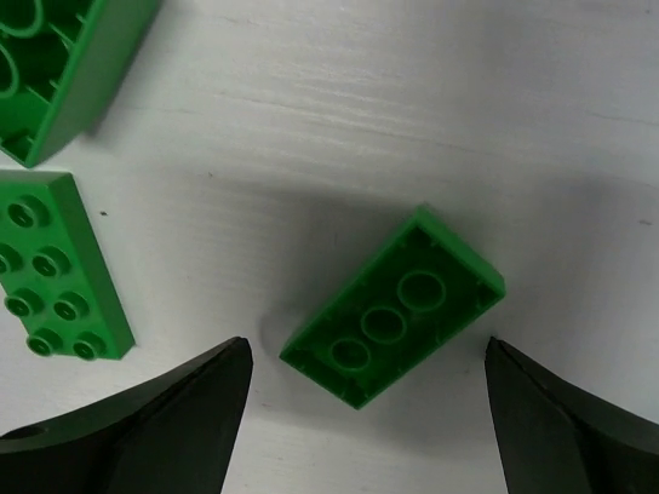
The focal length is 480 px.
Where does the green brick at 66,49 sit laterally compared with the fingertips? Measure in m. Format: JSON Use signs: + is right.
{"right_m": -0.064}
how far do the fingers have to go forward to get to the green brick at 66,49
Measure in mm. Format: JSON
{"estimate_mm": 25}
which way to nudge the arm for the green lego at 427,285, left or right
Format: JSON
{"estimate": "right"}
